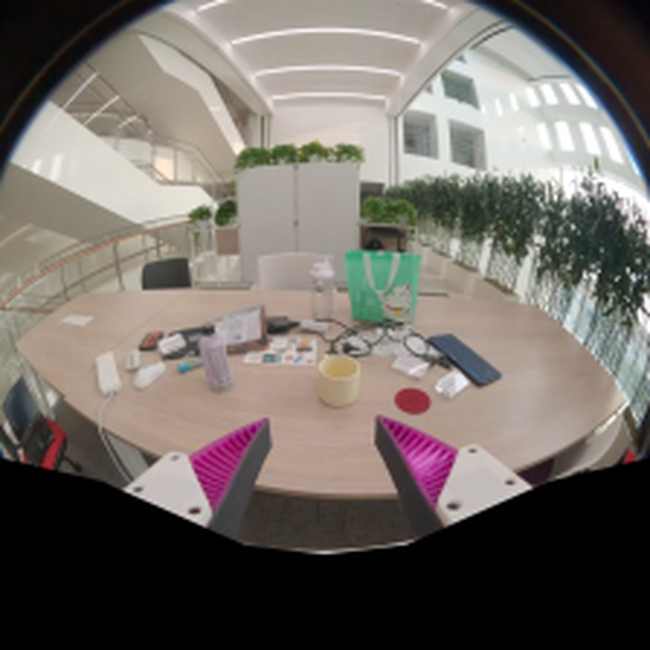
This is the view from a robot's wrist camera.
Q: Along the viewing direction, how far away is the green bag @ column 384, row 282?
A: approx. 87.3 centimetres
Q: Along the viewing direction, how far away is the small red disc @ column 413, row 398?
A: approx. 57.6 centimetres
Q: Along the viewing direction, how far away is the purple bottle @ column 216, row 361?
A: approx. 55.2 centimetres
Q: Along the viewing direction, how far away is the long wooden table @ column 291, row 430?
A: approx. 49.2 centimetres
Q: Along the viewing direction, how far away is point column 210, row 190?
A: approx. 519.4 centimetres
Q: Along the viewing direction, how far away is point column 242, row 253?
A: approx. 316.8 centimetres
